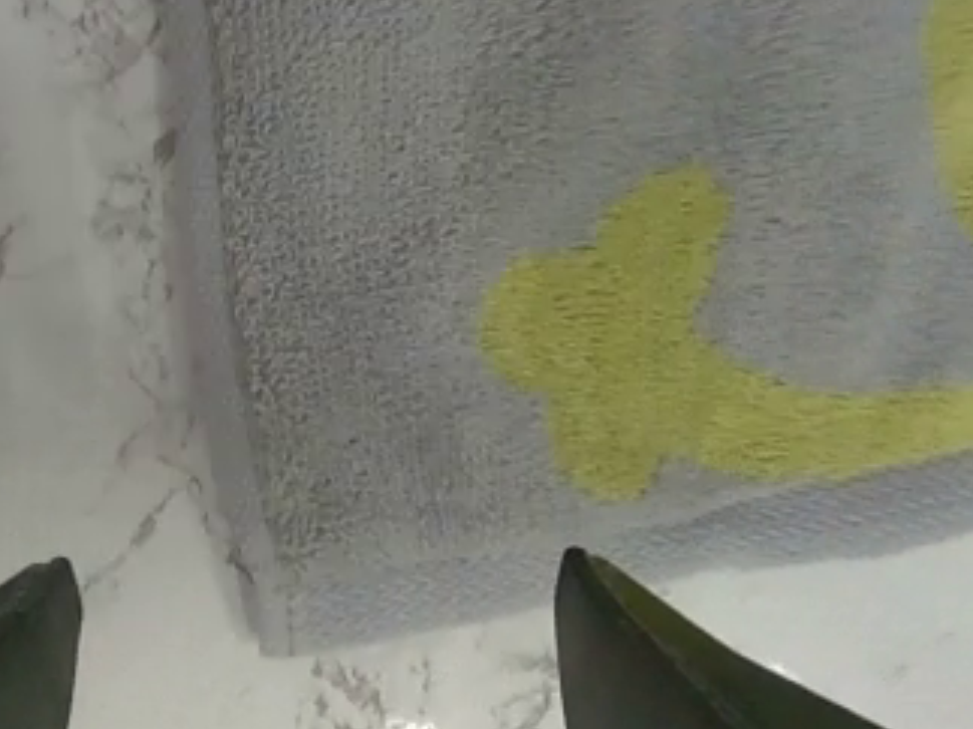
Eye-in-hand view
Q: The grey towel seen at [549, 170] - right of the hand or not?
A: Yes
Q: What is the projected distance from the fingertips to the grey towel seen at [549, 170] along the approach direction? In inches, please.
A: 2.2 inches
